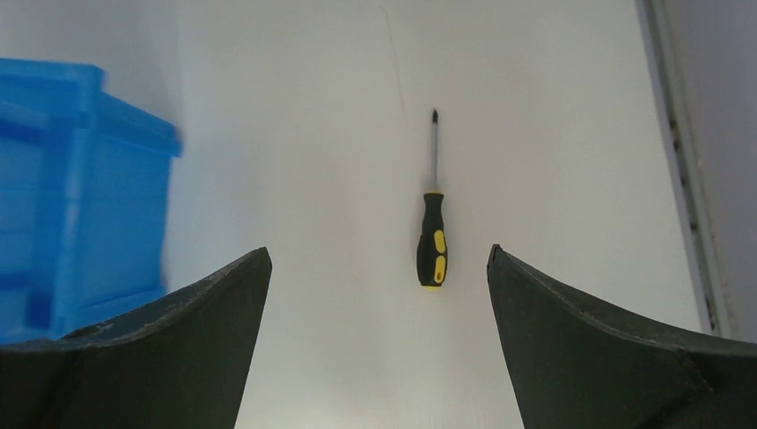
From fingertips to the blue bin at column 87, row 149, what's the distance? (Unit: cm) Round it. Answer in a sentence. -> Measured at the fingertips, my distance to the blue bin is 23 centimeters.
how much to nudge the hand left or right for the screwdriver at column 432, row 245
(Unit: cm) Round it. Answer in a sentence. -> Taken left-right from the claw, the screwdriver is located 4 centimeters to the right.
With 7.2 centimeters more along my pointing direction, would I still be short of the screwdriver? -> Yes.
